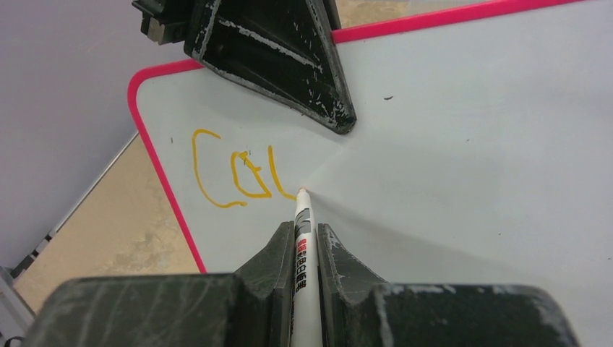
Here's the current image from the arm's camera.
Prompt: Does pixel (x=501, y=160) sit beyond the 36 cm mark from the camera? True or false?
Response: False.

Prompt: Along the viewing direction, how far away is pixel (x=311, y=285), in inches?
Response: Roughly 4 in.

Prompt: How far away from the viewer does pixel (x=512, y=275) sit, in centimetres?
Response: Roughly 18 cm.

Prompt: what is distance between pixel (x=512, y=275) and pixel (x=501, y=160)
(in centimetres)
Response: Roughly 7 cm.

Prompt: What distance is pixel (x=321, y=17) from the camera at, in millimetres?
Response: Roughly 136 mm.

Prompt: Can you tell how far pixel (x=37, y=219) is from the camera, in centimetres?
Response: Roughly 54 cm.

